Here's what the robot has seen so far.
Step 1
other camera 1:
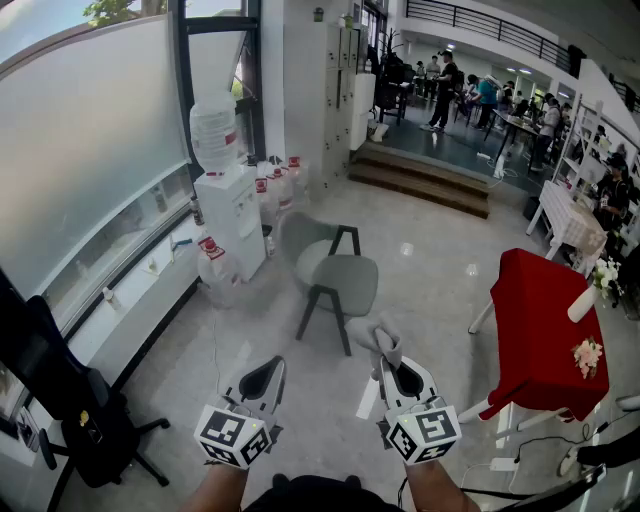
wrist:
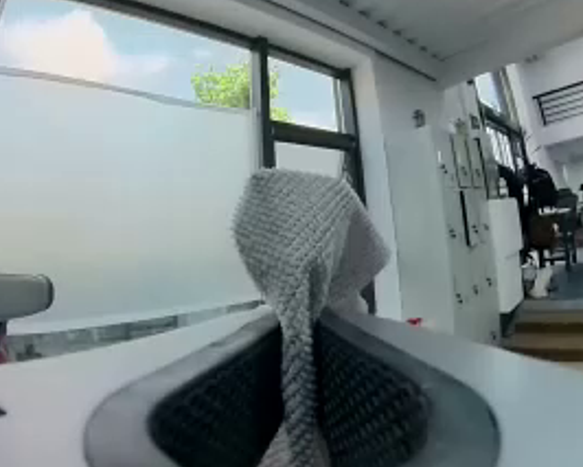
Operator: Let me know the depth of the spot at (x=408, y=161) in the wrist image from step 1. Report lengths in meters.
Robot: Roughly 2.27 meters.
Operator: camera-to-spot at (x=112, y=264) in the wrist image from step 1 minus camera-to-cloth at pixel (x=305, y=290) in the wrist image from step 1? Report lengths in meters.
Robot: It's 1.54 meters farther away.
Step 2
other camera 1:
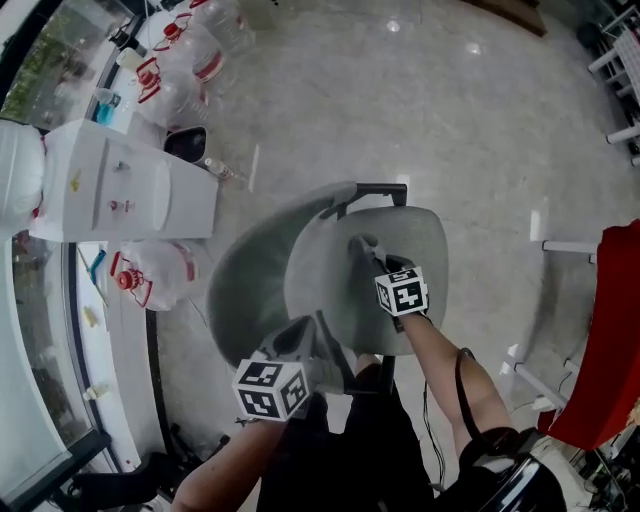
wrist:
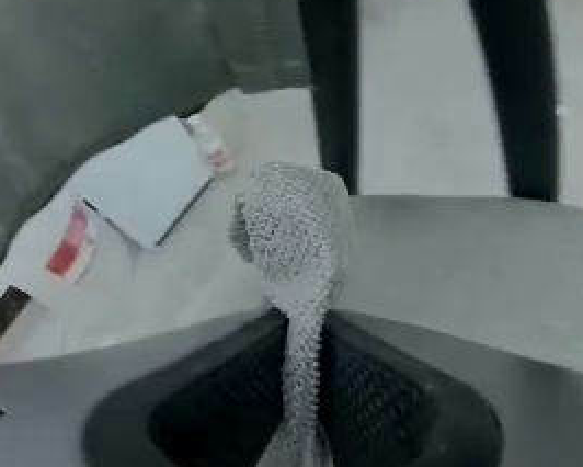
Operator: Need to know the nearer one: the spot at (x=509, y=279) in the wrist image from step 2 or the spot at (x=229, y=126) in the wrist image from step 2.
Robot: The nearer one is the spot at (x=509, y=279) in the wrist image from step 2.
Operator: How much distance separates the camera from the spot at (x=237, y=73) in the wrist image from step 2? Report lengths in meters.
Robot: I'd say 0.20 meters.
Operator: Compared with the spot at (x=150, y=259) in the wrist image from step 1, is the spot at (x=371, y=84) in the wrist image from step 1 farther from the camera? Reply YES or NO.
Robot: YES.
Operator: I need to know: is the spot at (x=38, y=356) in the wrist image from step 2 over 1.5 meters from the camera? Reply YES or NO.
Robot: NO.
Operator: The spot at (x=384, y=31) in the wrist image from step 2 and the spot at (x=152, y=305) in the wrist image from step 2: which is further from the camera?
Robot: The spot at (x=384, y=31) in the wrist image from step 2 is further away.
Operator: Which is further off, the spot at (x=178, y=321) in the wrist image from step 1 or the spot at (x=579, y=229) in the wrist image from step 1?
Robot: The more distant is the spot at (x=579, y=229) in the wrist image from step 1.
